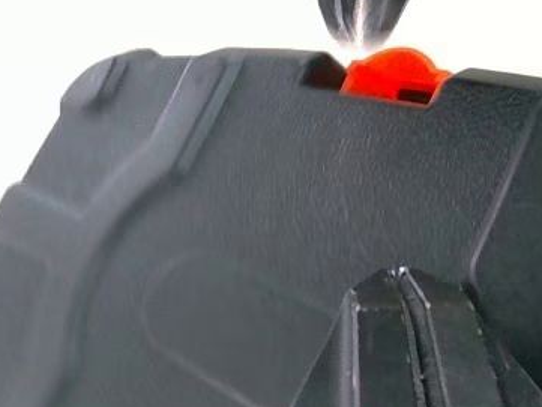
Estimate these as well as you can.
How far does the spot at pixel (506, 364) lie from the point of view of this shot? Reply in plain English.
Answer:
The range from the camera to the spot at pixel (506, 364) is 2.8 inches.
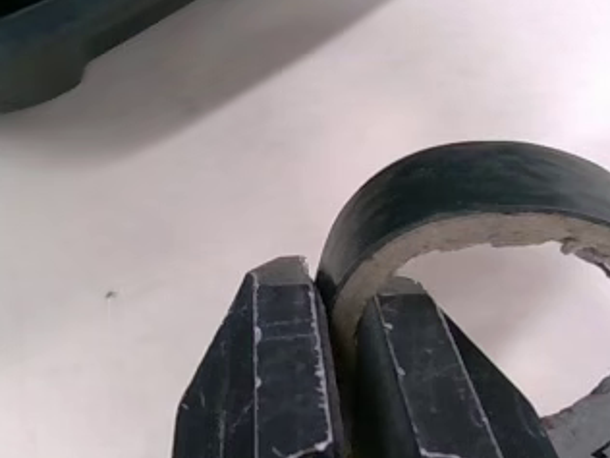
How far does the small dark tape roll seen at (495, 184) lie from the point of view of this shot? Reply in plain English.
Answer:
The range from the camera to the small dark tape roll seen at (495, 184) is 3.2 inches.
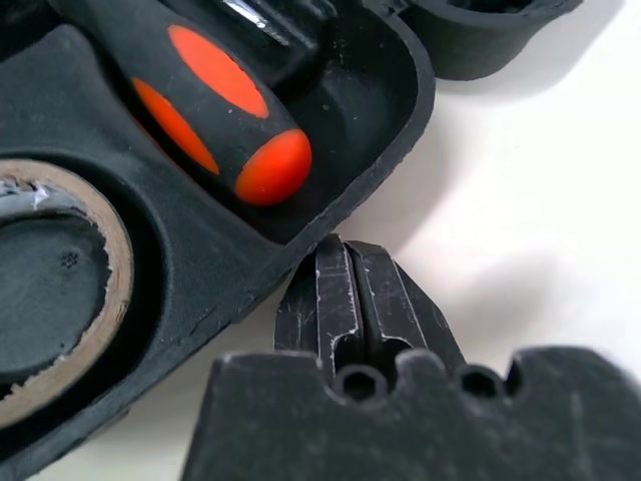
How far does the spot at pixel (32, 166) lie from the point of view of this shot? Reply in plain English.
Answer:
The range from the camera to the spot at pixel (32, 166) is 3.5 inches.
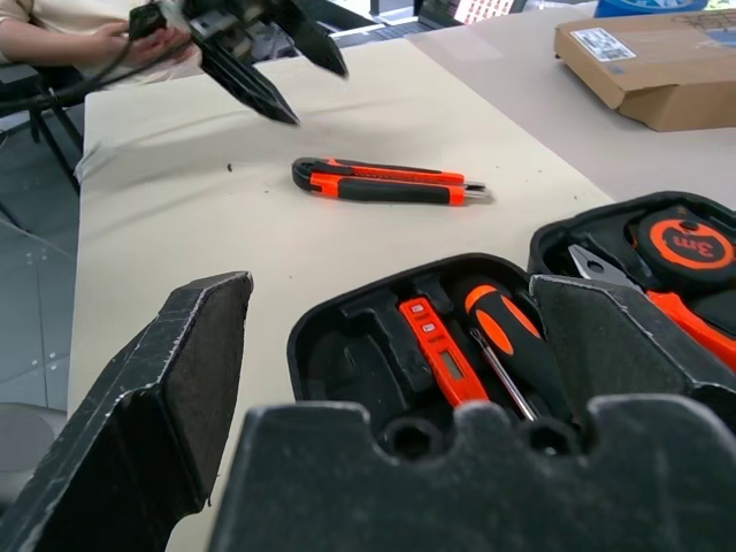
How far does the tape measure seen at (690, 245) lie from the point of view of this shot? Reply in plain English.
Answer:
The range from the camera to the tape measure seen at (690, 245) is 10.6 inches.
